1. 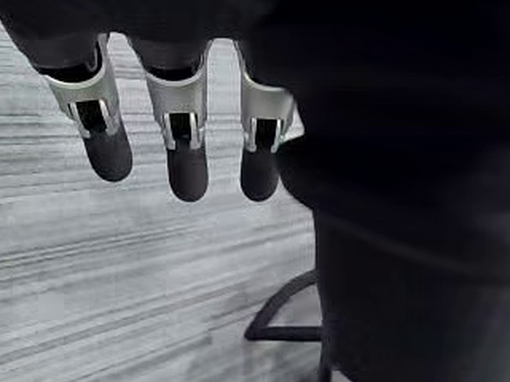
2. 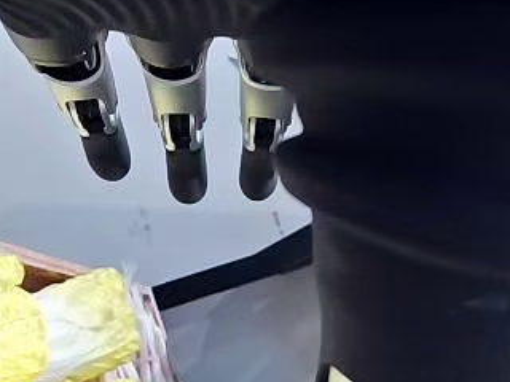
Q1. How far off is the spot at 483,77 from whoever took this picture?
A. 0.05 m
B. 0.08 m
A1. A

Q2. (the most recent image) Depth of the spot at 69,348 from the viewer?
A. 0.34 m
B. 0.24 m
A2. A

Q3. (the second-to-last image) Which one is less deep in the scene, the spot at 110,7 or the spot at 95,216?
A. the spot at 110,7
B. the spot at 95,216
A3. A

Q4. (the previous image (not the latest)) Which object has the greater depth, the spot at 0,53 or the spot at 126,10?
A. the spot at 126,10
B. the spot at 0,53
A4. B

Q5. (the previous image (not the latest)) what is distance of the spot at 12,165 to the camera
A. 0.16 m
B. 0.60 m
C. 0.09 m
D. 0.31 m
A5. B

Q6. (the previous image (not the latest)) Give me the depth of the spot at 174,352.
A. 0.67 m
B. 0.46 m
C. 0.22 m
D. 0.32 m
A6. A

